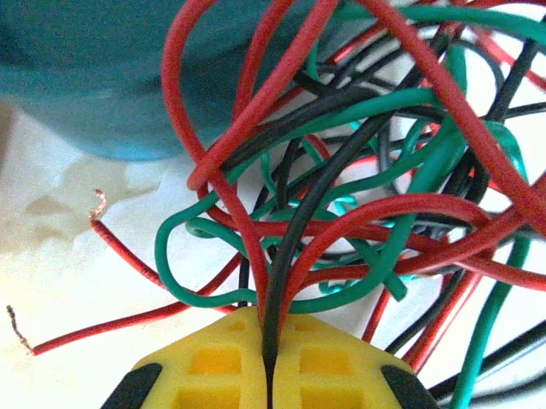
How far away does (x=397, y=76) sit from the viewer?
0.15 metres

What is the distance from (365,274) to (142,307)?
0.08 m

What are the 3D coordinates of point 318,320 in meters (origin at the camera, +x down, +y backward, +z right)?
(0.028, -0.084, 0.013)

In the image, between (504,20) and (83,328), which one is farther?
(83,328)

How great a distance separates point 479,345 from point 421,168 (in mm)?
47

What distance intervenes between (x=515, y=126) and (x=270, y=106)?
0.492 ft

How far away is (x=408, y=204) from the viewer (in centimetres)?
5.6

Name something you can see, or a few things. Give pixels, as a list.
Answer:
- cables [351,213]

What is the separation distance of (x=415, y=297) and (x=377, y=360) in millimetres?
70

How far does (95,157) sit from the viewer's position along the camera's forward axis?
127 mm

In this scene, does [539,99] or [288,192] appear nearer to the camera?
[288,192]

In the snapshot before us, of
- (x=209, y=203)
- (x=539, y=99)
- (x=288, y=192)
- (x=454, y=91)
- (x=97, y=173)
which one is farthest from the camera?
(x=539, y=99)

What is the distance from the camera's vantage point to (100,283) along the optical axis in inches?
4.51

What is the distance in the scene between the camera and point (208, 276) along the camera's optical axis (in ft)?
0.39

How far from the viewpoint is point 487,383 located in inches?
4.71

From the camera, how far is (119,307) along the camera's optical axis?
0.371 feet

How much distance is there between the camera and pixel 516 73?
0.07 metres

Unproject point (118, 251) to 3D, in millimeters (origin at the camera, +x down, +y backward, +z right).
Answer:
(16, -118, -53)
